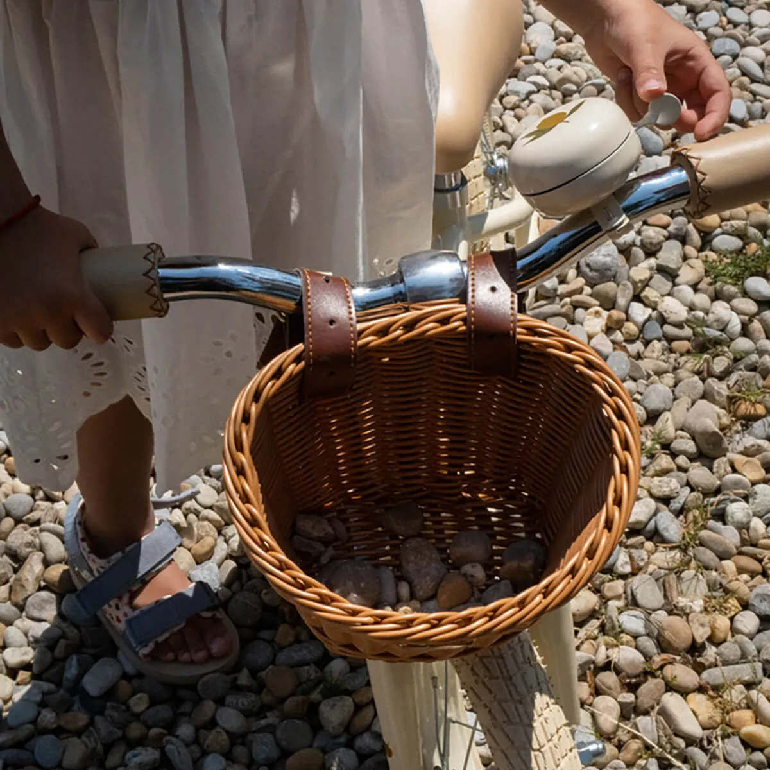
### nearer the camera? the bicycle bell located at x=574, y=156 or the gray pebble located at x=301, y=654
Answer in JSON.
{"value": "bicycle bell"}

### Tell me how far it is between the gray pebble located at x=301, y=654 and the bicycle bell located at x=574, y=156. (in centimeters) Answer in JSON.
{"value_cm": 58.0}

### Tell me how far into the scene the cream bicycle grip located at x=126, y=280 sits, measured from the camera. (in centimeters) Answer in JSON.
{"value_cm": 77.0}

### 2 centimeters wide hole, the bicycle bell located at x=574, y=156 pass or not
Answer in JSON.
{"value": false}

